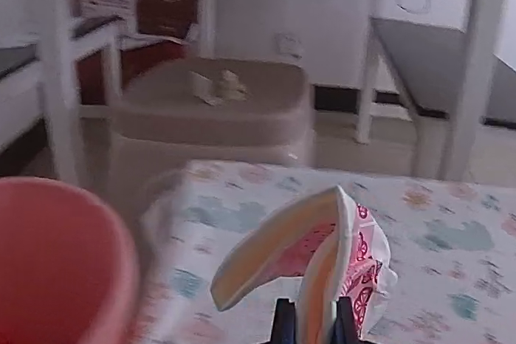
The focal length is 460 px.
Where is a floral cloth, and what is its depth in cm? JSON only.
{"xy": [512, 282], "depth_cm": 30.7}
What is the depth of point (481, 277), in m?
0.31
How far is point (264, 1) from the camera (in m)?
1.63
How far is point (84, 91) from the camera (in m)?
1.60
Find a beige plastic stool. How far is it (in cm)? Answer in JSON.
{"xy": [164, 128], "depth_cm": 56.2}
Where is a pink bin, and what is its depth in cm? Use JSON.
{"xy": [32, 262], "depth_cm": 30.2}
